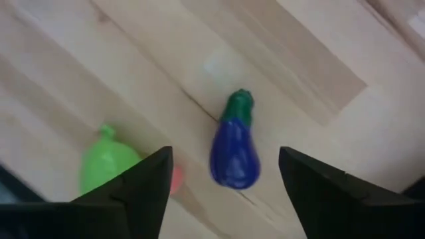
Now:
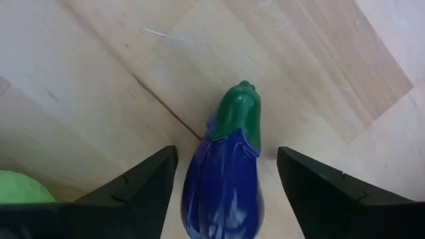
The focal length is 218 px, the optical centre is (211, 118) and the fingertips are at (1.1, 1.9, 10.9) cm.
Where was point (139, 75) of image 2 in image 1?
[184, 88]
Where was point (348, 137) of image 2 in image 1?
[321, 121]
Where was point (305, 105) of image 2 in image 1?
[286, 100]
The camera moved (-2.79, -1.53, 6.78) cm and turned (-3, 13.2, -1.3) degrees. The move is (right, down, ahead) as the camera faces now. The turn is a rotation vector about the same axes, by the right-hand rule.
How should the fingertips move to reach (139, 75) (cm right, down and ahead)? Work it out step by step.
Same point in image 1: (184, 88)
Lens distortion: small
Corrected for the turn = (184, 88) rotated by (3, -13.2, 1.3) degrees = (131, 73)
Parallax in x = 131 - 139 = -8 px, too small to triangulate
Depth by eye ≈ 9.5 cm
Right of the camera = (x - centre x) * depth / focal length = (139 - 211) * 9.5 / 218 = -3.1 cm
Down from the camera = (y - centre y) * depth / focal length = (75 - 118) * 9.5 / 218 = -1.9 cm
From the fingertips = (right, down, depth) - fingertips = (-3.1, -1.9, 9.5) - (1.1, 1.9, 10.9) = (-4.2, -3.8, -1.4) cm
Would closing now pinch that exact spot? no
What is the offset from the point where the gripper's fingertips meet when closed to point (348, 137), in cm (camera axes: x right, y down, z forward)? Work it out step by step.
Same point in image 1: (321, 121)
Lens distortion: small
Corrected for the turn = (321, 121) rotated by (3, -13.2, 1.3) degrees = (264, 112)
Parallax in x = 264 - 348 = -84 px
Pixels from centre = 264 - 211 = 53 px
Depth = (focal length * move right - pixels from centre * move ahead) / parallax = (218 * (-2.79) - 53 * 6.78) / (-84) = (-608.22 - 359.34) / (-84) = -967.56 / (-84) = 11.5 cm
Right of the camera = (x - centre x) * depth / focal length = (348 - 211) * 11.5 / 218 = 7.2 cm
Down from the camera = (y - centre y) * depth / focal length = (137 - 118) * 11.5 / 218 = 1.0 cm
From the fingertips = (right, down, depth) - fingertips = (7.2, 1.0, 11.5) - (1.1, 1.9, 10.9) = (6.1, -0.9, 0.6) cm
Would closing now pinch that exact spot? no
